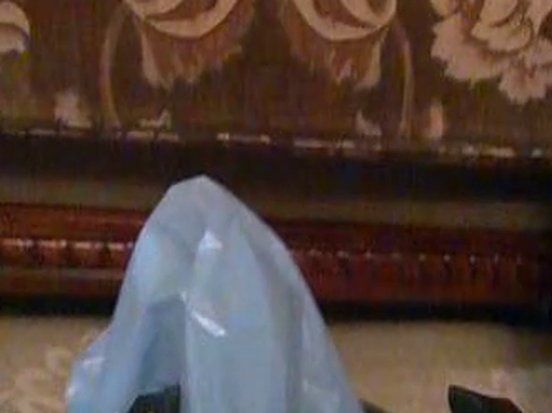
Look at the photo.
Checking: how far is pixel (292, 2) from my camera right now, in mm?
569 millimetres

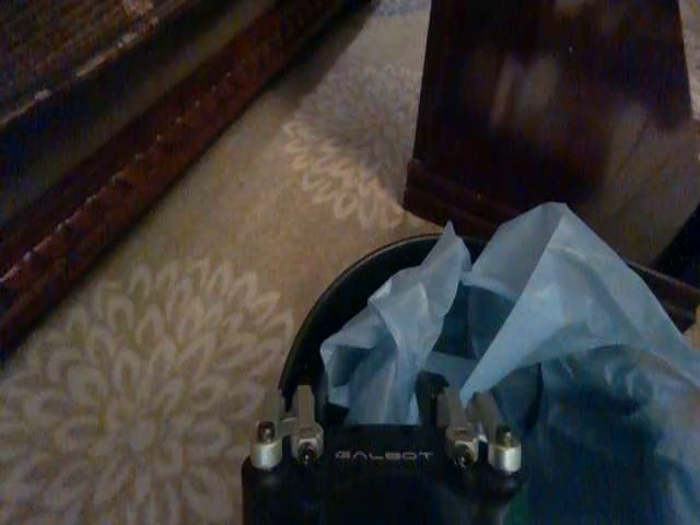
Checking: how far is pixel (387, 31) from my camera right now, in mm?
1022 millimetres

